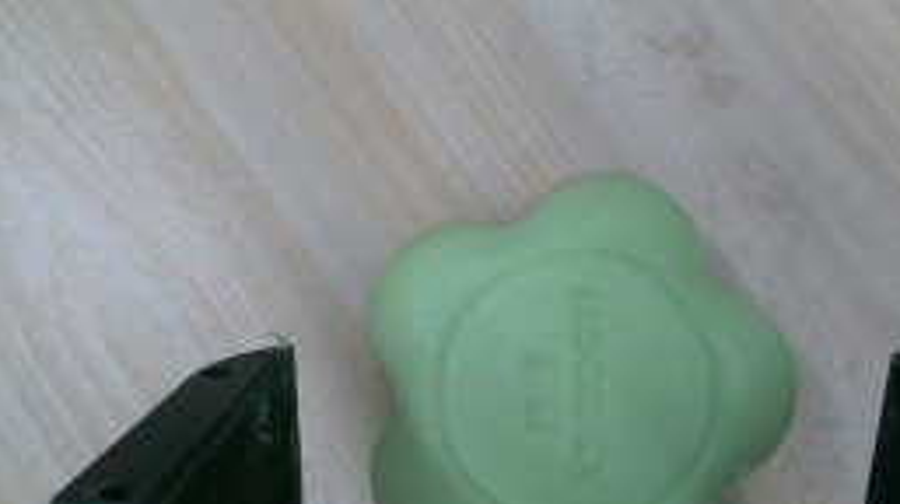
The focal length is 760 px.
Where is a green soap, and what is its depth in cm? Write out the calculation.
Location: (590, 376)
Edges: (395, 394), (798, 386)
Apparent size = √((798 - 395)² + (394 - 386)²) = 403 px
Actual size ≈ 5.7 cm
Distance from the camera = focal length × actual size / apparent size = 760 × 5.7 / 403 = 10.7 cm
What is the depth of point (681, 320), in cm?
10.4
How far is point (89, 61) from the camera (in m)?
0.138
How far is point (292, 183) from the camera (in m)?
0.138
